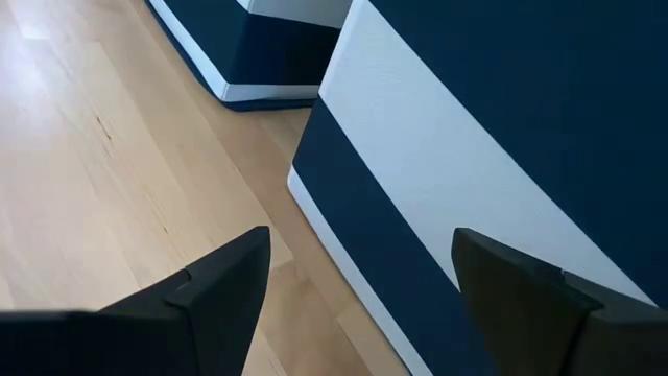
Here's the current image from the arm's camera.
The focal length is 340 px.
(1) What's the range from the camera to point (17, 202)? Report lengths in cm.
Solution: 18.3 cm
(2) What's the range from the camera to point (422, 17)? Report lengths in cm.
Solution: 15.1 cm
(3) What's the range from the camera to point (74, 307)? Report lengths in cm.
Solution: 16.2 cm
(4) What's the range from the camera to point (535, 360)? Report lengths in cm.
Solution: 7.1 cm
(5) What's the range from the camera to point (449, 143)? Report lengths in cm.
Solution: 15.7 cm
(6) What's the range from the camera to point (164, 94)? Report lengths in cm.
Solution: 28.0 cm
